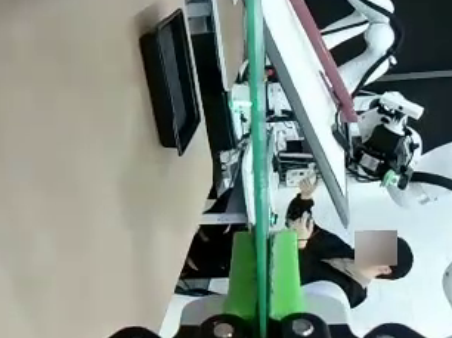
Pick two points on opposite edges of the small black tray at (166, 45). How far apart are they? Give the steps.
True span ≈ 18.4 cm
Edge pixels: (160, 22), (185, 149)
Apparent span = √((185 - 160)² + (149 - 22)²) = 129 px
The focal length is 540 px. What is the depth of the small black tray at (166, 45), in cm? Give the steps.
Depth = focal length · true span / apparent span = 540 · 18.4 / 129 = 77.0 cm
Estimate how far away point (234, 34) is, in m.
2.059
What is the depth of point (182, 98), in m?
0.822
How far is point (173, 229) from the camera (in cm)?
76.5
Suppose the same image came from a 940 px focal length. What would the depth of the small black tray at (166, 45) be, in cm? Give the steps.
Depth = focal length · true span / apparent span = 940 · 18.4 / 129 = 134.1 cm
